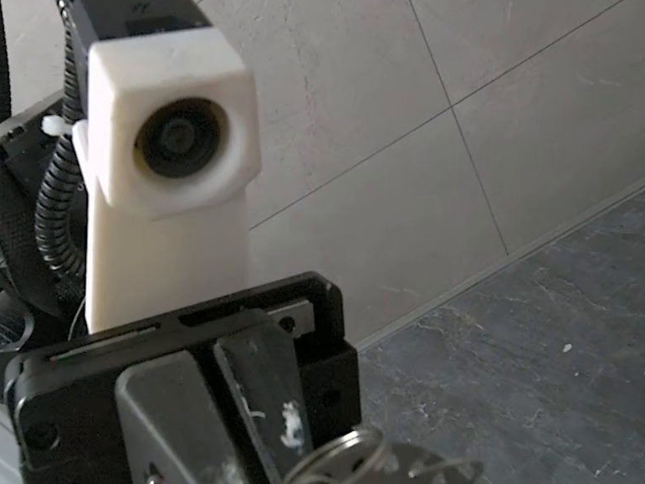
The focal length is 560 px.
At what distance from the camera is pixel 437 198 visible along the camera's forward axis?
0.766 meters

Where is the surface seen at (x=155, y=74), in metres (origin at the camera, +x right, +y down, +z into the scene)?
(-0.033, -0.030, 0.106)

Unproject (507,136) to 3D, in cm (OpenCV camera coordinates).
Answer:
(22.7, -12.5, 76.0)

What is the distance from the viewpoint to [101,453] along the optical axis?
0.461ft

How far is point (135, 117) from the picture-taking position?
107 mm

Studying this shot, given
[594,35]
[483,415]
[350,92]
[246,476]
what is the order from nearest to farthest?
[246,476] → [483,415] → [350,92] → [594,35]

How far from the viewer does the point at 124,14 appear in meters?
0.116

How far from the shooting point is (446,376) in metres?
0.625

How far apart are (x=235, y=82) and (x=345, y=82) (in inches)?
23.34

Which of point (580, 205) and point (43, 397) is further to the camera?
point (580, 205)

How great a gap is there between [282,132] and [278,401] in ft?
1.901

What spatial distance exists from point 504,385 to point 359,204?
0.272m

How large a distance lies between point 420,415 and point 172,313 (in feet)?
1.576

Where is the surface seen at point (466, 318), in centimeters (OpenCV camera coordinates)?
(15.9, 8.4, 68.4)

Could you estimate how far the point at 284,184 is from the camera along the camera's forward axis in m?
0.712

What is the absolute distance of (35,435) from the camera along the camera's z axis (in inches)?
5.20

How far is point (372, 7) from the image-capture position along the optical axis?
0.664 m

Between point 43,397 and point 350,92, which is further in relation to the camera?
point 350,92

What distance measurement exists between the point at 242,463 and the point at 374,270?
26.20 inches

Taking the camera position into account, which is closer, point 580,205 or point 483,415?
point 483,415

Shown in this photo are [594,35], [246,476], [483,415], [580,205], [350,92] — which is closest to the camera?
[246,476]

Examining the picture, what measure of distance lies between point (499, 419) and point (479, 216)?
30.3cm

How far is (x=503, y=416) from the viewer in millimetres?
554
